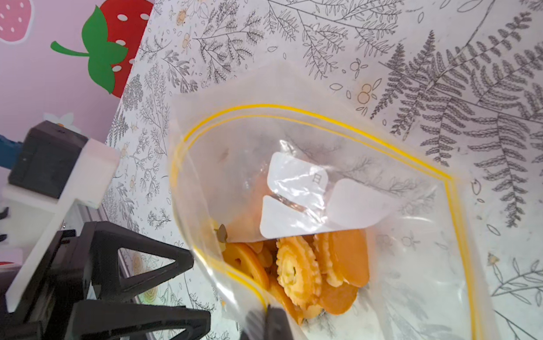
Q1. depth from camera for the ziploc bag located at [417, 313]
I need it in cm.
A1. roughly 18.2 cm

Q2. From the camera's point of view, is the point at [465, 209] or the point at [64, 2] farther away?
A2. the point at [64, 2]

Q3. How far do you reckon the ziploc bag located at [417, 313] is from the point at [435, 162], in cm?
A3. roughly 8.6 cm

